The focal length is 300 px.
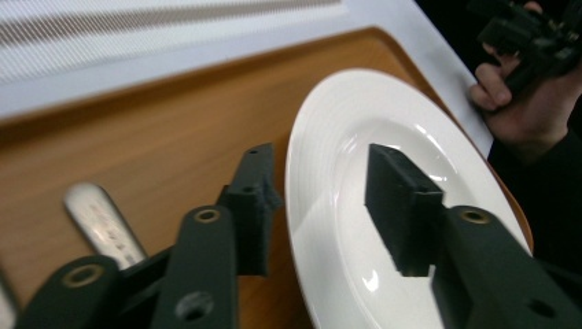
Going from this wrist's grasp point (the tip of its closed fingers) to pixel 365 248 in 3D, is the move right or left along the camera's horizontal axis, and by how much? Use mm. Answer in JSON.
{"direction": "right", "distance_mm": 33}

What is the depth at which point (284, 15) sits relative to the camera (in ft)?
0.78

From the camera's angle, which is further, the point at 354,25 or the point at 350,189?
the point at 354,25

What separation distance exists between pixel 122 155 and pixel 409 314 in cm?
16.8

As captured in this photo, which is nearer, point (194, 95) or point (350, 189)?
point (194, 95)

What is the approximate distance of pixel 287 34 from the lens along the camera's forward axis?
9.03 inches

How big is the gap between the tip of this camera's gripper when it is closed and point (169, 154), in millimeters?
67

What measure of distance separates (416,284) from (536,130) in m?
0.31

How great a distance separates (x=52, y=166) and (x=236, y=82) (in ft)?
0.32

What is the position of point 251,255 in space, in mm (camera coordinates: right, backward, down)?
(-10, -79, 25)

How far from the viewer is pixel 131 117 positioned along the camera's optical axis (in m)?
0.13

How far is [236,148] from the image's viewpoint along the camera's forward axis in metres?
0.15

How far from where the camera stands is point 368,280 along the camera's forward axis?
0.528ft

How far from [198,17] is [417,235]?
0.18 meters

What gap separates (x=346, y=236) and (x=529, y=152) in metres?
0.35

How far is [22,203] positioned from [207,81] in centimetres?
9.3

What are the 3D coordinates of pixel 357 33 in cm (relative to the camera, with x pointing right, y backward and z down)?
(6.3, -27.5, -12.1)

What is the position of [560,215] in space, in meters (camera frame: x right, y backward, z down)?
(0.327, -0.356, 0.063)

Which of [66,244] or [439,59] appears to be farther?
[439,59]

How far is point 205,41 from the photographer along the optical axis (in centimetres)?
17.7

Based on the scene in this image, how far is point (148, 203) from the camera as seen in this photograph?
117mm

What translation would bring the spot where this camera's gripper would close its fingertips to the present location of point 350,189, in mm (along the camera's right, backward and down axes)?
(26, -68, 9)

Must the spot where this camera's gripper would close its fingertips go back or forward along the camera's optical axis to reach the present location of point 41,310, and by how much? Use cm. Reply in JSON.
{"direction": "back", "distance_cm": 6.5}

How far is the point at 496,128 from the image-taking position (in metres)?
0.39

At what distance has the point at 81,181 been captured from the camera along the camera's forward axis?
10.8cm

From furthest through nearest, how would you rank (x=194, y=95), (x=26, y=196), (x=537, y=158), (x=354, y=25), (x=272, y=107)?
1. (x=537, y=158)
2. (x=354, y=25)
3. (x=272, y=107)
4. (x=194, y=95)
5. (x=26, y=196)

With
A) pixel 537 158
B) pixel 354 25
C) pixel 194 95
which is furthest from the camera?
pixel 537 158
